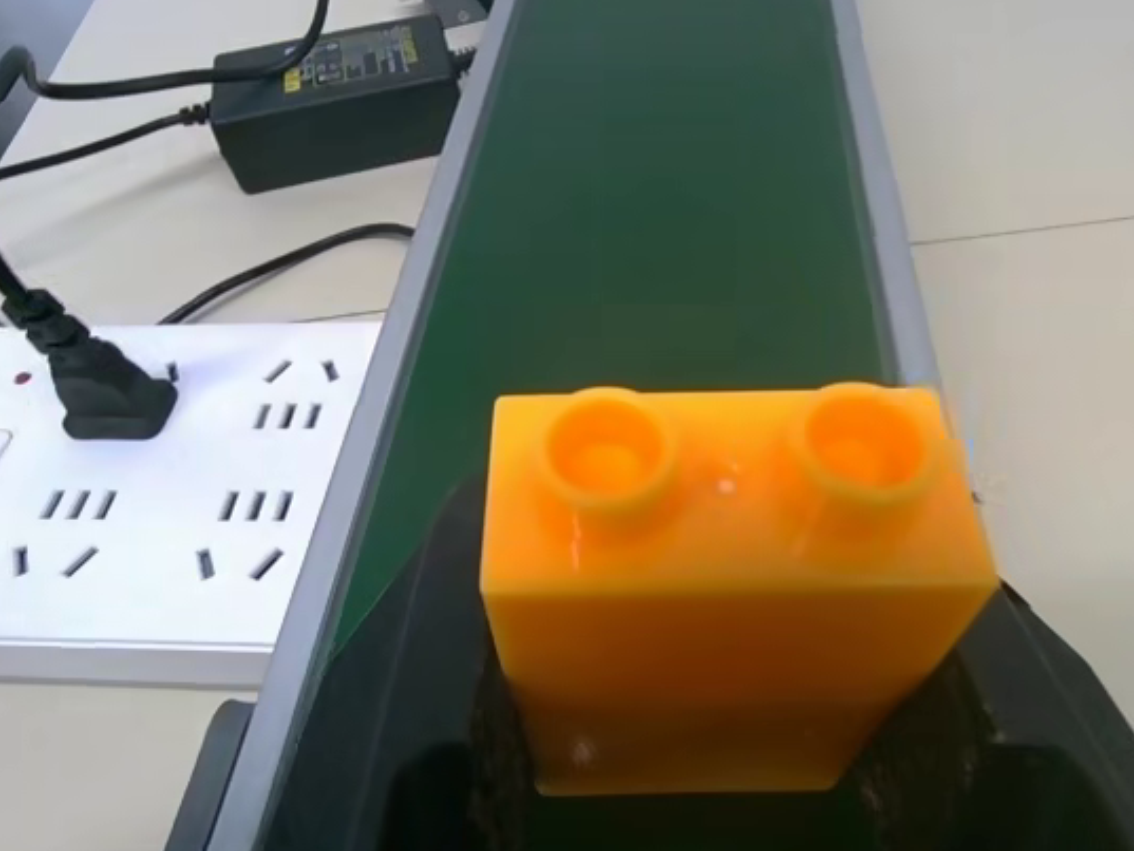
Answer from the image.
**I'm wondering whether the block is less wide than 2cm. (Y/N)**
N

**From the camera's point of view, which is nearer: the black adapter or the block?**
The block

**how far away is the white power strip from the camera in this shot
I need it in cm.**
Approx. 19.7cm

